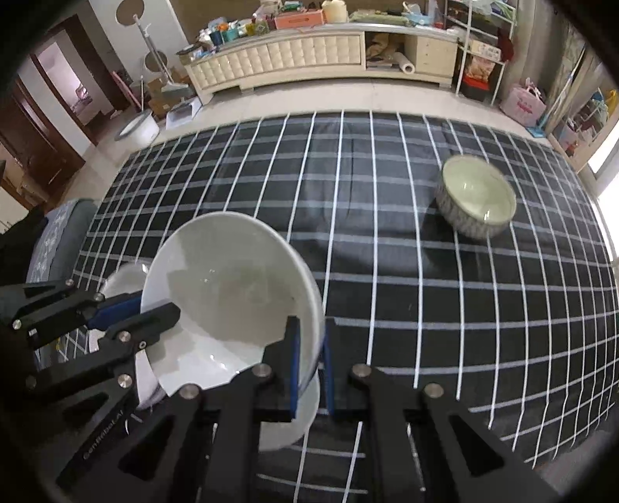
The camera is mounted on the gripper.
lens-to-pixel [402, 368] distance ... 20.3 centimetres
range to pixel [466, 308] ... 21.6 centimetres
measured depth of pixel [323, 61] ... 113.0 centimetres
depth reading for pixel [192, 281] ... 14.3 centimetres
